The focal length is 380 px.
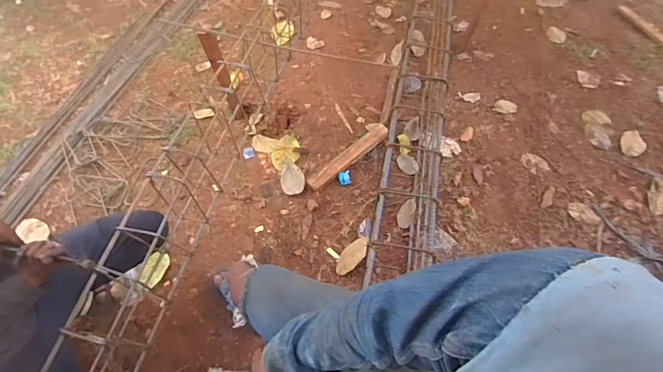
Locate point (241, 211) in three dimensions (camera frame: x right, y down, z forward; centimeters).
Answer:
(-33.2, 9.5, 143.5)

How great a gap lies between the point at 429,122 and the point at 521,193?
1.454ft

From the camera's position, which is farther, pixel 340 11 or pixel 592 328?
pixel 340 11

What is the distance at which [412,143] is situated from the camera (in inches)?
60.03

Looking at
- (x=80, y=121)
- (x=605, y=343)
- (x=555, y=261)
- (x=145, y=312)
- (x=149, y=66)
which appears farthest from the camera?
(x=149, y=66)

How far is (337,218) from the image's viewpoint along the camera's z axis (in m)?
1.391

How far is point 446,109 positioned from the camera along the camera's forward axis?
1.654 metres

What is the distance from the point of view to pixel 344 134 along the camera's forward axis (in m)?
1.608

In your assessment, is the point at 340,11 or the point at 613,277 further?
the point at 340,11

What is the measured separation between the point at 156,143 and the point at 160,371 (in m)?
0.897

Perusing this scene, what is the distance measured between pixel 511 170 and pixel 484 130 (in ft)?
0.722

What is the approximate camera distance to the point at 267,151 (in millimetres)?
1586

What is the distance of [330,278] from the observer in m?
1.274

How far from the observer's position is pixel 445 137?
5.139 feet

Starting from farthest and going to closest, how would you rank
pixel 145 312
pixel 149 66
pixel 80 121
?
pixel 149 66 > pixel 80 121 > pixel 145 312

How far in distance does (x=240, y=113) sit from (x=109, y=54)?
944mm

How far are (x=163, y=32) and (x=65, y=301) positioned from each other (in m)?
1.492

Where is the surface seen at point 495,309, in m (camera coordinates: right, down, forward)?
(0.097, 0.073, 0.223)

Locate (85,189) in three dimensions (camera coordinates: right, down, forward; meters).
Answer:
(-0.957, 0.012, 1.523)

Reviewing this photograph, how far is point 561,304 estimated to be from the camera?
0.612ft

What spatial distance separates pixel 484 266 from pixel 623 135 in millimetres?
1741

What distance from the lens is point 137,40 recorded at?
80.37 inches

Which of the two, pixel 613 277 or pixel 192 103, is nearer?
pixel 613 277
